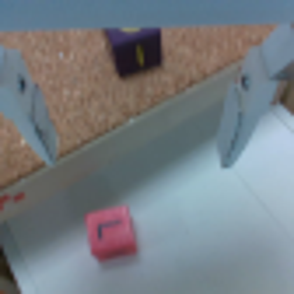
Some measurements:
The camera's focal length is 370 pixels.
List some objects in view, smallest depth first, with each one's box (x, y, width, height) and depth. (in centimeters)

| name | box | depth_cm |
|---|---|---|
| purple cube | [105, 28, 56, 49] | 25.2 |
| pink cube | [88, 206, 48, 56] | 29.6 |

